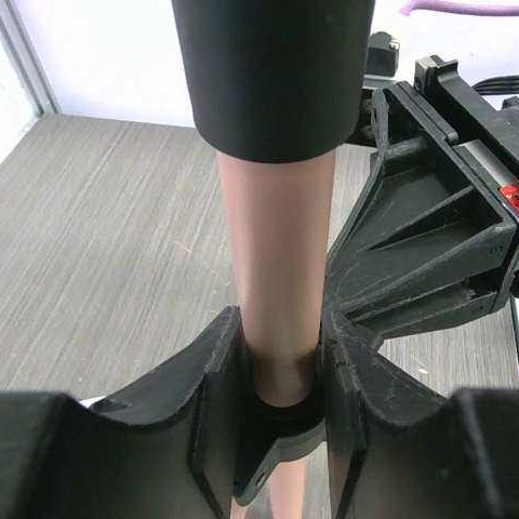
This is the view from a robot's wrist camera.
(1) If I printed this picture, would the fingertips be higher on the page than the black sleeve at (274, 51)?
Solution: No.
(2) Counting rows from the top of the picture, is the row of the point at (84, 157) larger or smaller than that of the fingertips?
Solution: Smaller.
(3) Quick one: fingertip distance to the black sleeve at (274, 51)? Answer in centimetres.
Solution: Roughly 9.8 centimetres.
